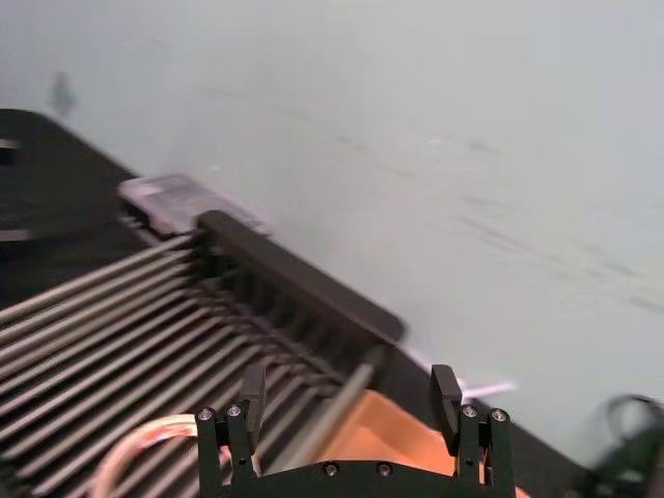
Prompt: I'm wondering how far the spot at pixel [575, 24] is from the spot at pixel [339, 421]. Give it in cm. A rough figure will do.
Response: 30 cm.

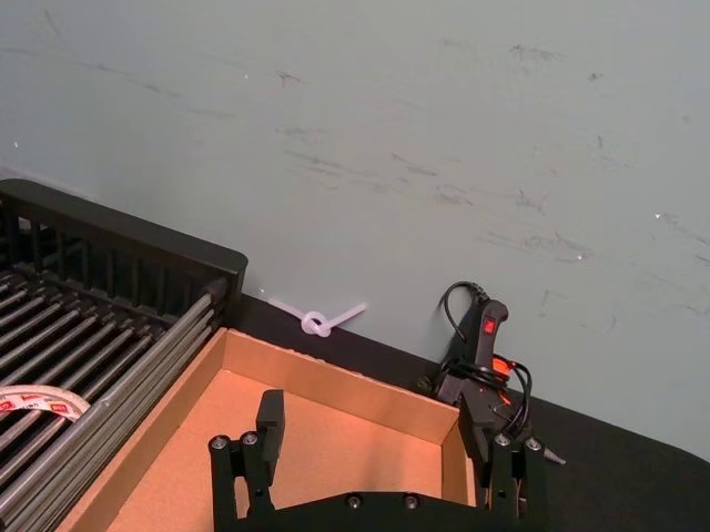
Prompt: I'm wondering how far the spot at pixel [497, 28] is from the spot at pixel [80, 503]. Give it in cm. A rough figure will do.
Response: 38 cm.

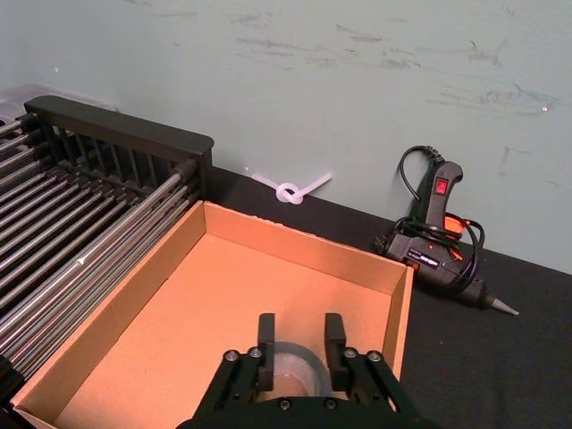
Prompt: I'm wondering how far the spot at pixel [475, 179] is from the spot at pixel [171, 329]. Give it in cm. A rough figure will do.
Response: 30 cm.

